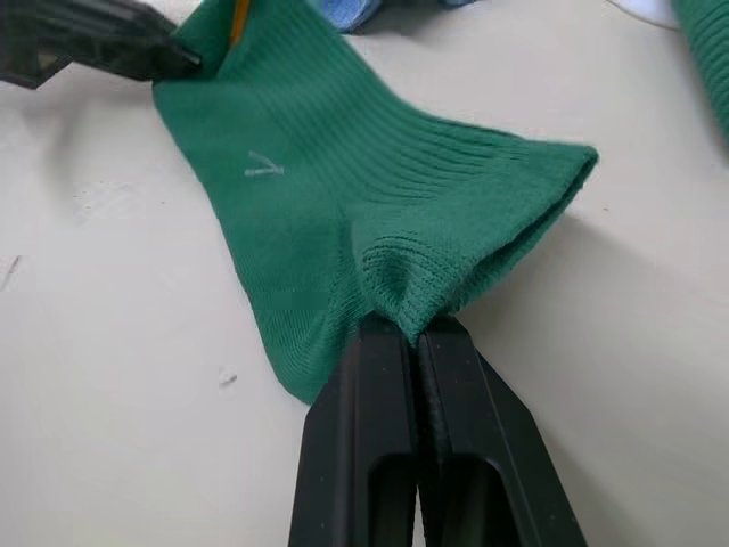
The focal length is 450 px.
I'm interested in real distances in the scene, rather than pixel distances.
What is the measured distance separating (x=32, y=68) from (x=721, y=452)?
27.3cm

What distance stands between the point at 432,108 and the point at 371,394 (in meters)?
0.120

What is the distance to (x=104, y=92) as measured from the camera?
0.209 metres

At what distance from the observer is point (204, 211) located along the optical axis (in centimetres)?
15.9

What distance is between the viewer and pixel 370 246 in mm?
99

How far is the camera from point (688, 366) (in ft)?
0.328

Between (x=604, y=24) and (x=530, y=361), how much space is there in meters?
0.134

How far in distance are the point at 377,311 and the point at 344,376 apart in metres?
0.023

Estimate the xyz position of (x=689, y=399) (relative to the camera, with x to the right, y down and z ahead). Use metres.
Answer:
(0.072, 0.027, 0.097)

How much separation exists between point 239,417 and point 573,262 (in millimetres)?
95

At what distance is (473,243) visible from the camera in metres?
0.093

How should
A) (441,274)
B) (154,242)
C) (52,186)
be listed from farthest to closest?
(52,186)
(154,242)
(441,274)

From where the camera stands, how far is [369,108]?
0.527 ft

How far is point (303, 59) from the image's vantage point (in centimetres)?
17.8

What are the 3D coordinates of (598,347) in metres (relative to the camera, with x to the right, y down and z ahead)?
(0.056, 0.017, 0.105)

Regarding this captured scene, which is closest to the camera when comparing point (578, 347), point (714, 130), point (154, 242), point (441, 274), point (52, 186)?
point (441, 274)

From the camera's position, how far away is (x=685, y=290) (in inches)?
4.27

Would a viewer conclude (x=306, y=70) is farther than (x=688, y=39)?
Yes

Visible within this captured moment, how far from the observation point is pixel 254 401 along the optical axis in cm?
11.7

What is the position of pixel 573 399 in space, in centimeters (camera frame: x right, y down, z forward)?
(4.8, 2.8, 10.0)

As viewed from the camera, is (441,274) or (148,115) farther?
(148,115)

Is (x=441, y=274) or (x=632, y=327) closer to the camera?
(x=441, y=274)

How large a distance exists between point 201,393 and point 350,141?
0.096 m
